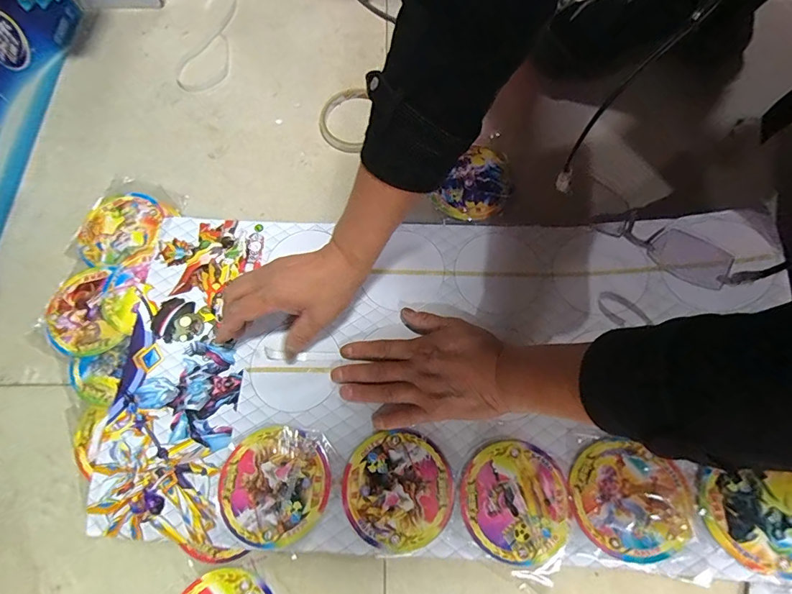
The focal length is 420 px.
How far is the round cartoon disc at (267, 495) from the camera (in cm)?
37.4
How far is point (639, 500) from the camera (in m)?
0.358
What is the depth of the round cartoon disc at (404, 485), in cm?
37.3
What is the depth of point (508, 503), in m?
0.365
